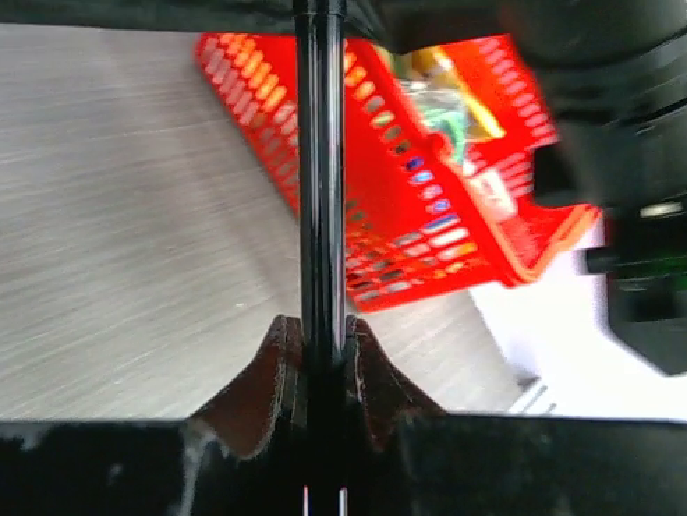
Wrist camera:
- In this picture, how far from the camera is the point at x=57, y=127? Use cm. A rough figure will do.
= 52
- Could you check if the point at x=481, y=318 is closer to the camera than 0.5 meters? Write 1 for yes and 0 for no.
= 0
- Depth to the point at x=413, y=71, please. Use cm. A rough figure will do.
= 57
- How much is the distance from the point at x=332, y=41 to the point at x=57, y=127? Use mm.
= 512
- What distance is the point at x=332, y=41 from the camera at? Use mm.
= 100
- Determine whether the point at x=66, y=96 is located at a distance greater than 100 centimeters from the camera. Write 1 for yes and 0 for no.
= 0
